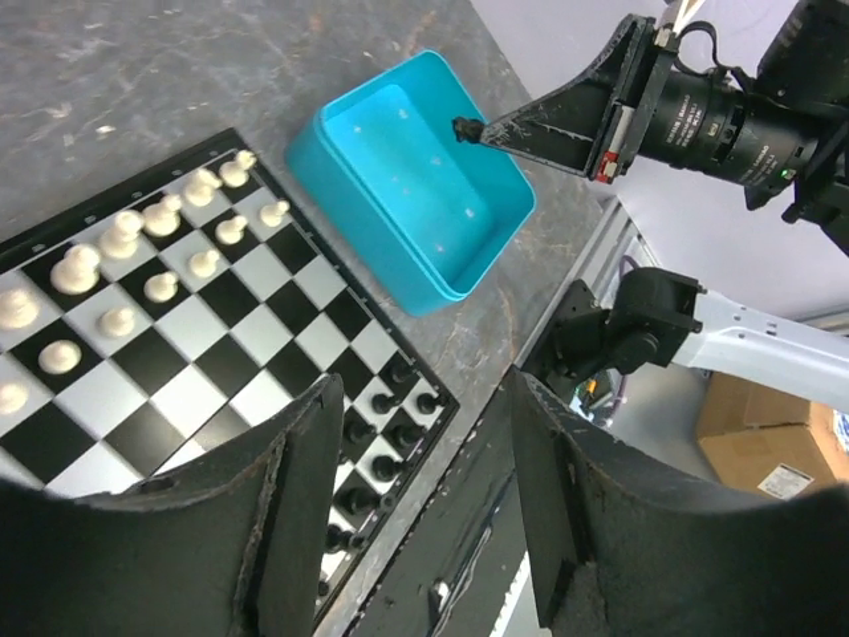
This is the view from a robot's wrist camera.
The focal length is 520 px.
* **range to the chessboard at x=175, y=305 from gripper tips:** 22.9 centimetres
* **distance, fingertips to the blue tray at x=429, y=206:** 37.8 centimetres
* **distance from fingertips to the black pawn at x=388, y=467:** 24.8 centimetres
